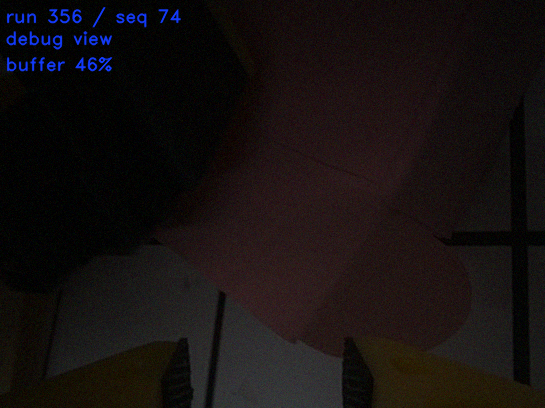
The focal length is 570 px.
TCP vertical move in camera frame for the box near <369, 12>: up
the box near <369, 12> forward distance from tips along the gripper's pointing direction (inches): 3.1
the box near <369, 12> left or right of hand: right
